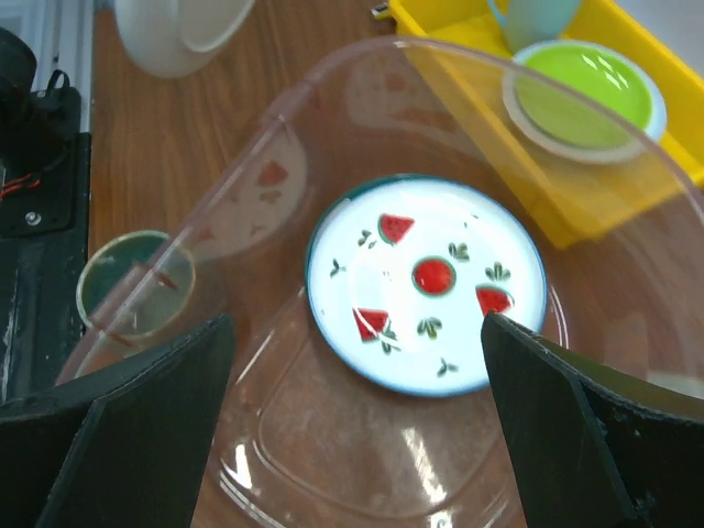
Question: Suppose a robot drags the yellow tray at (597, 202) a little to the left. Relative to the image, is that away from the centre or toward the centre?
Answer: toward the centre

Question: Suppose I mirror this picture across its vertical axis. Would the yellow tray at (597, 202) then appear on the right or left?
Answer: left

